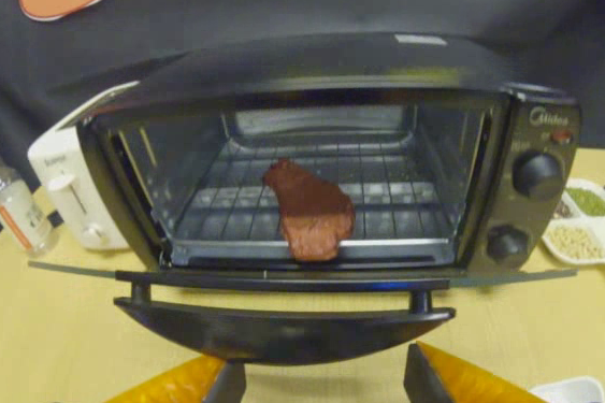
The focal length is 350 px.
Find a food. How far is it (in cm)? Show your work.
Location: (314, 202)
Edges: (280, 218), (346, 195)
Size in the image = √((346 - 280)² + (218 - 195)²) = 70 px
Physical size ≈ 5.8 cm
Depth = focal length × physical size / size in the image = 350 × 5.8 / 70 = 29.0 cm
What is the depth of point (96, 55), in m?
0.410
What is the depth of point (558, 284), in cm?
27.4
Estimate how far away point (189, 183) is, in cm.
30.5
